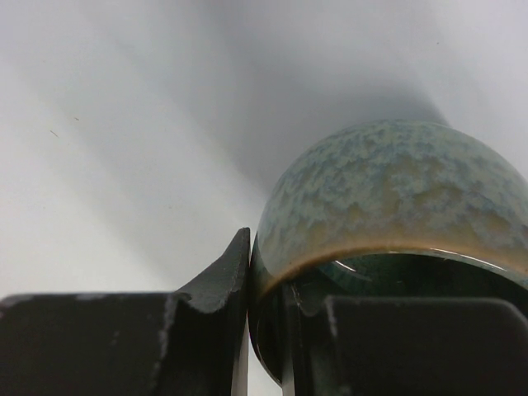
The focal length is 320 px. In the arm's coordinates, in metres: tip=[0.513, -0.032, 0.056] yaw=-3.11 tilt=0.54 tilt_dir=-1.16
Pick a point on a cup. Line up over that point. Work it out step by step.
Cup: at (396, 190)
Spot straight below the gripper: (277, 211)
Error right in the picture: about 0.045 m
Error up in the picture: about 0.043 m
Picture right, in the arm's axes = (cos(yaw), sin(yaw)) = (cos(-3.11), sin(-3.11)) = (-1.000, -0.032)
Picture up, in the arm's axes = (-sin(yaw), cos(yaw)) = (0.032, -1.000)
Move = error right * picture right + error up * picture up = 0.045 * (-1.000, -0.032) + 0.043 * (0.032, -1.000) = (-0.044, -0.044) m
New position = tip + move = (0.513, -0.032) + (-0.044, -0.044) = (0.469, -0.076) m
Distance to move = sqrt((-0.044)^2 + (-0.044)^2) = 0.062 m
Already lined up (within 0.02 m)? 0.062 >= 0.02, so no
